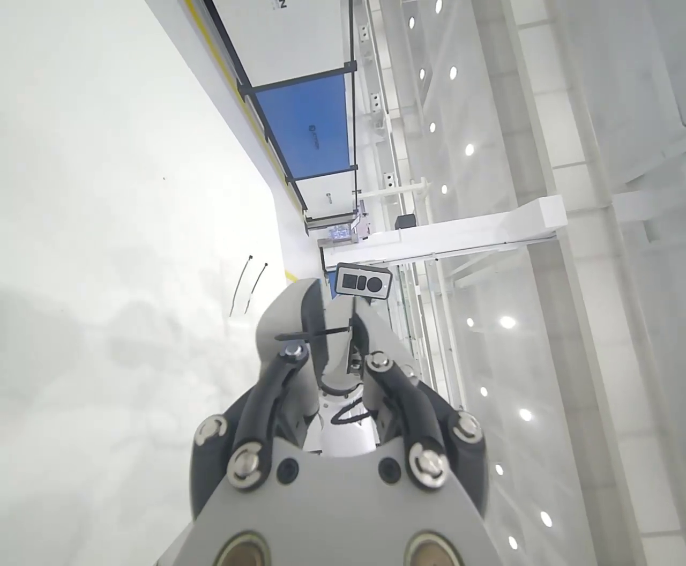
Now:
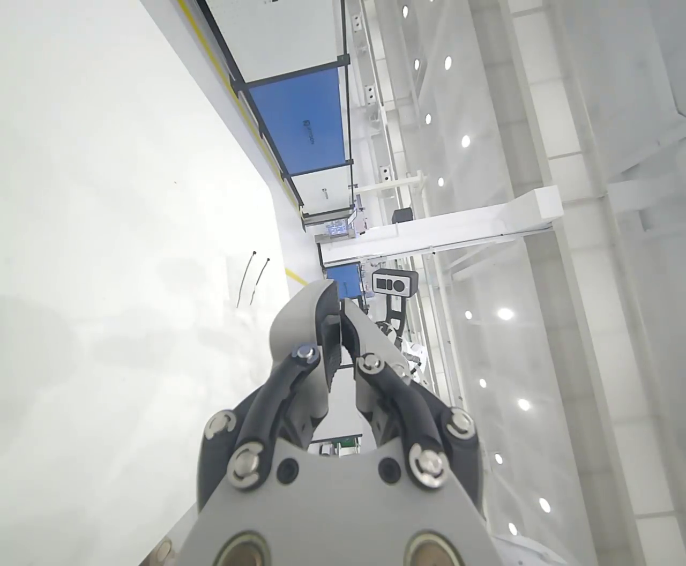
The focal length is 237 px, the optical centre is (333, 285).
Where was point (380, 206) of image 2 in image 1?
[384, 211]
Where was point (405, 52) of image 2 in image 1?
[411, 61]
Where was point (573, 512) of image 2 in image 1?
[576, 528]
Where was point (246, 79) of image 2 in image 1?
[253, 84]
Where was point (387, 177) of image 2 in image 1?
[390, 183]
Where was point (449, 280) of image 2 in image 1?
[451, 287]
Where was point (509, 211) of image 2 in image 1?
[513, 220]
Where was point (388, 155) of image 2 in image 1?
[392, 162]
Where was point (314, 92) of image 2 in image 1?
[319, 98]
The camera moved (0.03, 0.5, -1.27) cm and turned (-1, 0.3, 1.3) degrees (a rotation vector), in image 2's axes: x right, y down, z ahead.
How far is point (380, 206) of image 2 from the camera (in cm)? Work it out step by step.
In image 1: (384, 211)
Lens distortion: small
Without the rotation = (384, 211) rotated by (1, -0.3, -1.3) degrees = (381, 205)
Parallax in x = 381 - 380 = 1 px, too small to triangulate
Estimated depth ≈ 431.1 cm
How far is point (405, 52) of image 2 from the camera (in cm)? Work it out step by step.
In image 1: (411, 61)
Lens distortion: small
Without the rotation = (411, 61) rotated by (1, -0.3, -1.3) degrees = (406, 52)
Parallax in x = 406 - 405 = 1 px, too small to triangulate
Estimated depth ≈ 428.7 cm
